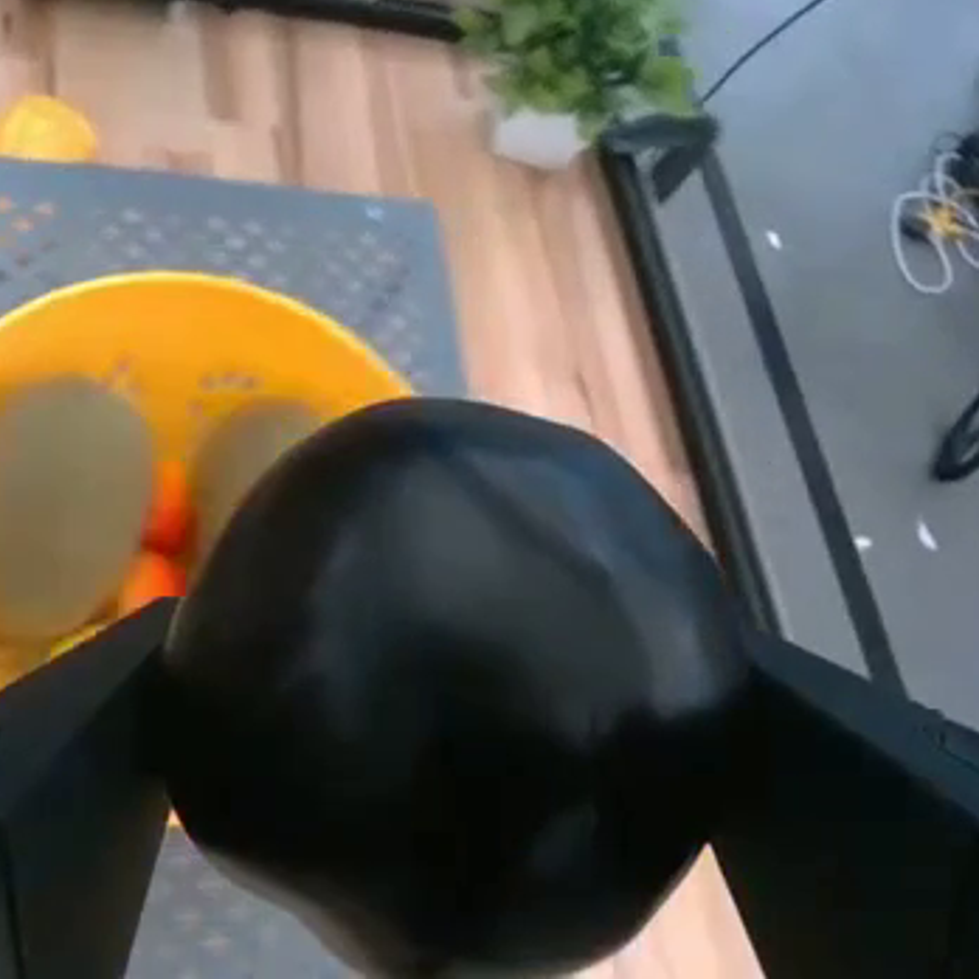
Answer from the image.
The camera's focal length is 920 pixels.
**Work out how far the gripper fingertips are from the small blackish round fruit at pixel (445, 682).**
3.4 centimetres

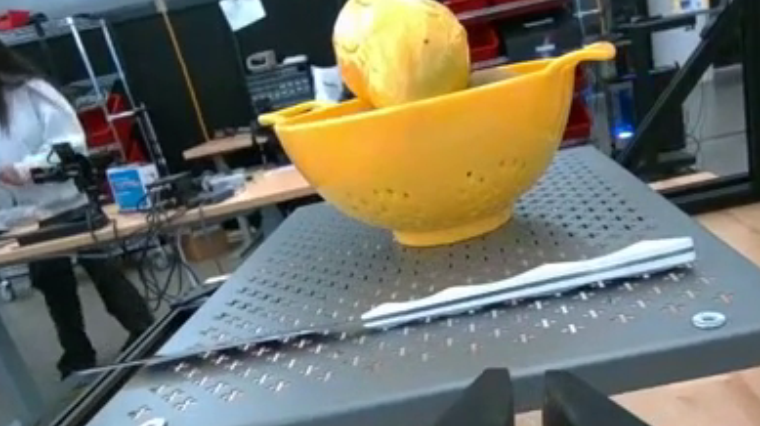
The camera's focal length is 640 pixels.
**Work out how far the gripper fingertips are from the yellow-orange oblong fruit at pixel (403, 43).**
18.7 centimetres

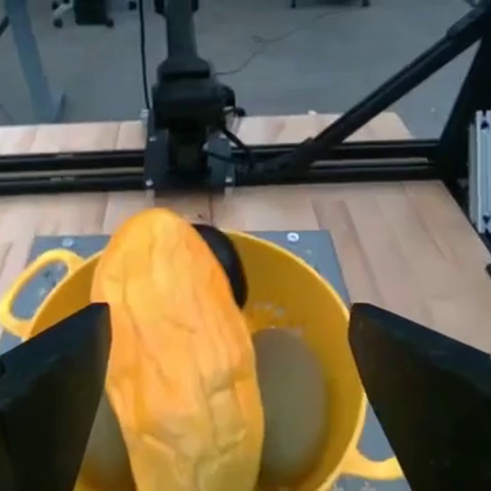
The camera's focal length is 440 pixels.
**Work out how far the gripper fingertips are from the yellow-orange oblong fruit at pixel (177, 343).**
3.9 centimetres

